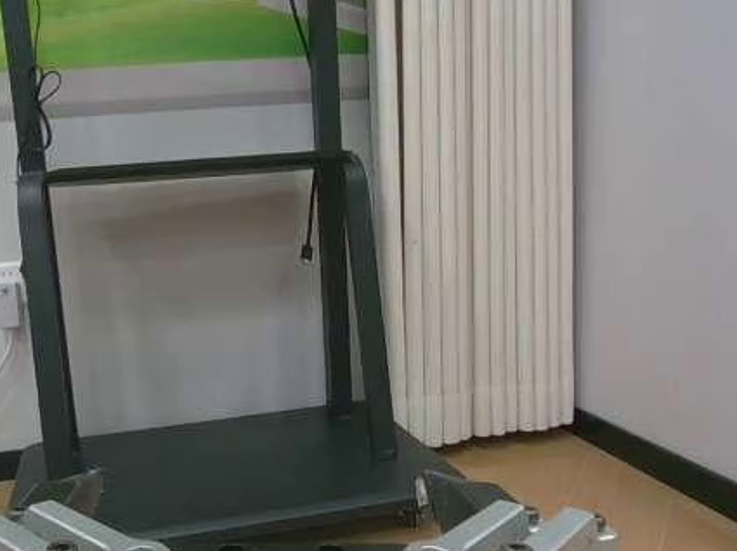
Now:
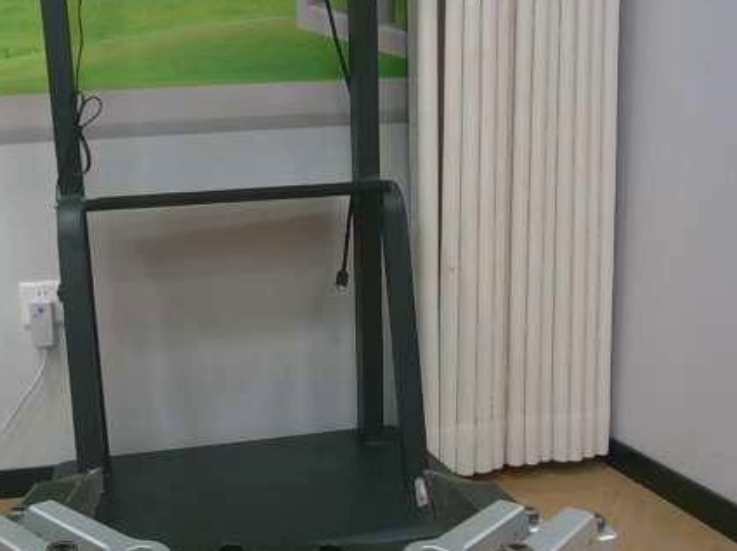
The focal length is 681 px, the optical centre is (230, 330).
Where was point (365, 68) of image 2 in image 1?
[324, 44]
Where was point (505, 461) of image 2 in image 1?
[473, 432]
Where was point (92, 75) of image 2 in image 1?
[51, 51]
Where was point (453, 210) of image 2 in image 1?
[414, 183]
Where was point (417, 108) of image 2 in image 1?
[377, 82]
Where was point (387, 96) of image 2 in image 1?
[347, 72]
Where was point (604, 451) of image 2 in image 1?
[569, 420]
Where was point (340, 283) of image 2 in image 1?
[305, 257]
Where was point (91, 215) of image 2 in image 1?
[52, 190]
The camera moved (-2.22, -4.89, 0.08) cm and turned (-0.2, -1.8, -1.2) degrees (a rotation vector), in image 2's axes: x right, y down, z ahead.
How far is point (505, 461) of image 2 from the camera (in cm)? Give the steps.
In image 1: (473, 432)
Lens distortion: small
Without the rotation = (473, 432) rotated by (0.2, 1.8, 1.2) degrees = (495, 436)
Disparity in y = 436 - 461 = -25 px
Pixels from centre = 436 - 330 = 106 px
Depth = (focal length · move down - pixels from centre · move ahead) / disparity = (681 · (-4.89) - 106 · 0.08) / (-25) = (-3330.09 - 8.48) / (-25) = -3338.57 / (-25) = 133.5 cm
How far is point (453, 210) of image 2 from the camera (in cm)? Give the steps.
In image 1: (414, 183)
Lens distortion: small
Without the rotation = (414, 183) rotated by (0.2, 1.8, 1.2) degrees = (440, 183)
Disparity in y = 183 - 210 = -27 px
Pixels from centre = 183 - 330 = -147 px
Depth = (focal length · move down - pixels from centre · move ahead) / disparity = (681 · (-4.89) - (-147) · 0.08) / (-27) = (-3330.09 - (-11.76)) / (-27) = -3318.33 / (-27) = 122.9 cm
